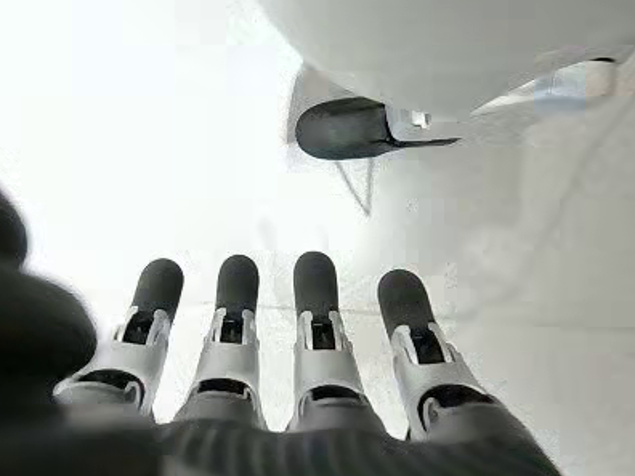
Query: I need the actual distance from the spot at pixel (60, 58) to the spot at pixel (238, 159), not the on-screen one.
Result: Approximately 21.5 cm
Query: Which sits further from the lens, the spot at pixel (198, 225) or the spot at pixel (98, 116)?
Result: The spot at pixel (198, 225)
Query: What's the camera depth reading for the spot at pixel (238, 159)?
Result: Approximately 56.4 cm
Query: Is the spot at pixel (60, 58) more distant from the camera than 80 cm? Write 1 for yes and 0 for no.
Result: 0
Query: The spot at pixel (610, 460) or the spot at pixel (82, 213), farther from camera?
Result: The spot at pixel (610, 460)
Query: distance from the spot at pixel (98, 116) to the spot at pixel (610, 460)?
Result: Approximately 60.7 cm
